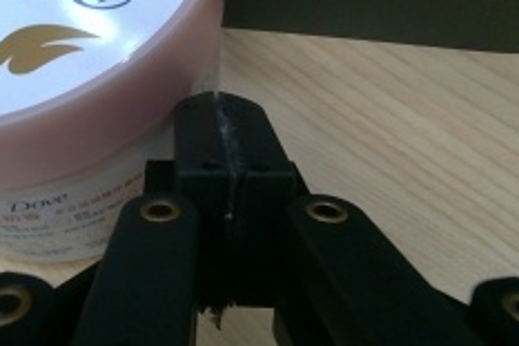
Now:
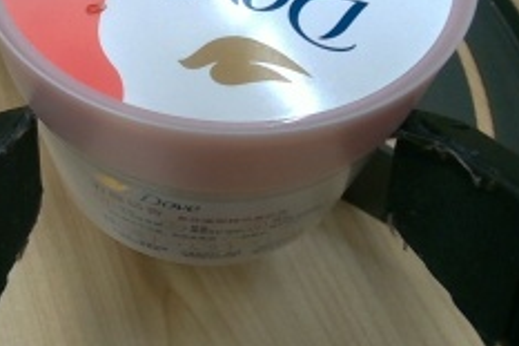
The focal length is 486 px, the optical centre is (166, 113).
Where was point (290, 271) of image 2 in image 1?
[316, 121]
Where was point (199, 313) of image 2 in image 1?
hidden
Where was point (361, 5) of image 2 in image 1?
moved
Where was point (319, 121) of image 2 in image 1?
moved
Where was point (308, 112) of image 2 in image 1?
moved
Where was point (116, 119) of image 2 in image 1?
moved
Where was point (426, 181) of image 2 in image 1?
on the gripper
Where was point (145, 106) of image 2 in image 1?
moved
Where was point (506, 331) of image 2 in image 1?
on the gripper
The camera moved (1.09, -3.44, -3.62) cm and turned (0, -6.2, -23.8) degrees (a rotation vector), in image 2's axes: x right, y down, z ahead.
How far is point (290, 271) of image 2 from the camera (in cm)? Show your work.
Match in image 1: (316, 121)
Lens distortion: small
Without the rotation = (316, 121) rotated by (0, 6.2, 23.8) degrees = (357, 195)
Disparity in y = 195 - 271 = -76 px
Pixels from centre = 195 - 113 = 82 px
Depth = (focal length * move down - pixels from centre * move ahead) / disparity = (486 * (-3.44) - 82 * (-3.62)) / (-76) = (-1671.84 - (-296.84)) / (-76) = -1375 / (-76) = 18.1 cm
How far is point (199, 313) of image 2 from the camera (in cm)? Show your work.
Match in image 1: hidden, so can't triangulate
Depth ≈ 17.1 cm
